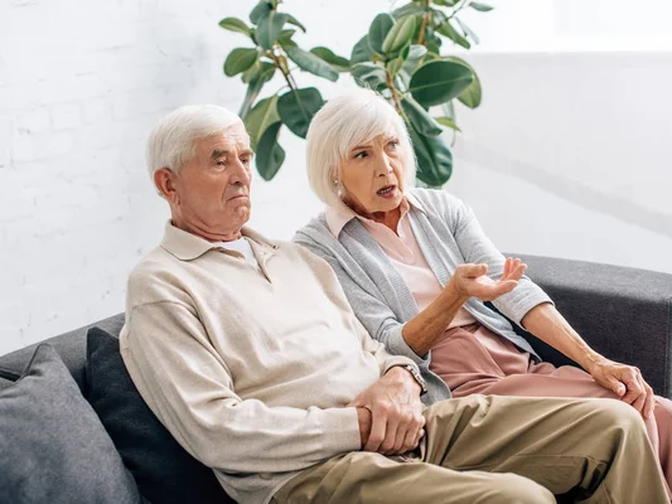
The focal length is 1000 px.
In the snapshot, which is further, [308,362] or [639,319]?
[639,319]

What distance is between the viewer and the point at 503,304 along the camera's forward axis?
2.41m

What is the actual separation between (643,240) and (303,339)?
287cm

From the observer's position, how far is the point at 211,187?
207 cm

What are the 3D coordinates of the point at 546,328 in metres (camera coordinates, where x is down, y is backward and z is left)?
(0.18, -2.33, -0.49)

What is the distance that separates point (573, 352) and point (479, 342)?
219mm

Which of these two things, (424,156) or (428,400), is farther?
(424,156)

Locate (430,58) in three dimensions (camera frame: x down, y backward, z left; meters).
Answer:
(-0.72, -3.70, -0.35)

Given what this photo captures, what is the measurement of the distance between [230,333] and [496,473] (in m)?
0.57

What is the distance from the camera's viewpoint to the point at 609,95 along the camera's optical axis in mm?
4417

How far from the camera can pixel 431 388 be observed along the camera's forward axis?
88.4 inches

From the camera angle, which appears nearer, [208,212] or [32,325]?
[208,212]

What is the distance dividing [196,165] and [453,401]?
0.72 m

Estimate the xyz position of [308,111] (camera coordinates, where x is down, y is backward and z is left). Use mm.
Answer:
(-461, -3280, 91)

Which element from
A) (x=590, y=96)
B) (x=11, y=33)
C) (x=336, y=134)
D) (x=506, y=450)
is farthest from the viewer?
(x=590, y=96)

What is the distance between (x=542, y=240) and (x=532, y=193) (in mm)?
229

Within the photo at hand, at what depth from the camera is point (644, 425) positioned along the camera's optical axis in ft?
6.58

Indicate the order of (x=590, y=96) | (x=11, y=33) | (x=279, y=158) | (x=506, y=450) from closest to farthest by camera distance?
(x=506, y=450)
(x=11, y=33)
(x=279, y=158)
(x=590, y=96)

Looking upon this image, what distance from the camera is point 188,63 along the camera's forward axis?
3.49 metres

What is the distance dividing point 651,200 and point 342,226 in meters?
2.46

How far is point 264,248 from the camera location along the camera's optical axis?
7.19 feet

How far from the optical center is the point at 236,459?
1.81 meters

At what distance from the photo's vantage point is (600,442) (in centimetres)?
190
